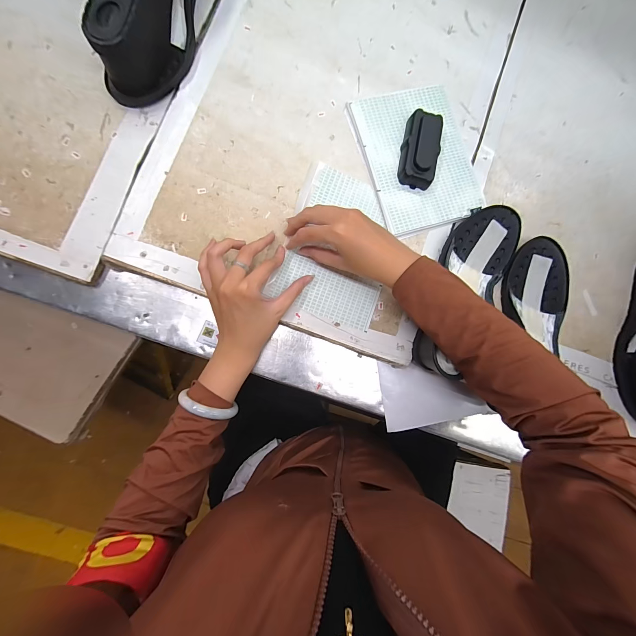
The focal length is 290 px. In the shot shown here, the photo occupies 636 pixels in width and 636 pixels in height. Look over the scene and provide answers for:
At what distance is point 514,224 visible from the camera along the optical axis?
0.419 meters

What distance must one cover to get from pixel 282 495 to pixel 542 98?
675 mm

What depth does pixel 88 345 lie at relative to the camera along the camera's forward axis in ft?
1.946

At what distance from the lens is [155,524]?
306 mm

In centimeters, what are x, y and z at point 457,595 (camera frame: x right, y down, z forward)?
(8.8, 17.5, 18.2)

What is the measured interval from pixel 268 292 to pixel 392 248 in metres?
0.163

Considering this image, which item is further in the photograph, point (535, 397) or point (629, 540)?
point (535, 397)

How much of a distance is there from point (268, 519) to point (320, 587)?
5.7 cm

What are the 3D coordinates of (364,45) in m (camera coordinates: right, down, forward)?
(0.070, -0.411, 0.436)

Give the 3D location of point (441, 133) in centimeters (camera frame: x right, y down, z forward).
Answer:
(18.1, -26.9, 42.1)

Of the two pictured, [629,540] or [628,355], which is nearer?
[629,540]

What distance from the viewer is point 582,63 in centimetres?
47.2

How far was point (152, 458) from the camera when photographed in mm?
324

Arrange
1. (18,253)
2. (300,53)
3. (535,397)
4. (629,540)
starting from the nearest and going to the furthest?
(629,540)
(535,397)
(18,253)
(300,53)

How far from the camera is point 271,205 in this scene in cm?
39.5

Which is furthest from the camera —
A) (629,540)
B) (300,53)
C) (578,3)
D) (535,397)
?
(578,3)

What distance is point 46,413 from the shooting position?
0.572m

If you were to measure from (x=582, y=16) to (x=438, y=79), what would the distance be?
29.2cm

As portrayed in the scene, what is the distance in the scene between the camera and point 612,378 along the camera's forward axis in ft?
1.396

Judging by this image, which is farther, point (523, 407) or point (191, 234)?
point (191, 234)

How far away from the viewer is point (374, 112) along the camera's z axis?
420 millimetres

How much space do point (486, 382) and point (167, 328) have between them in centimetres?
39.0

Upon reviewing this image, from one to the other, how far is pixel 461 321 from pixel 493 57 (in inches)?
18.46
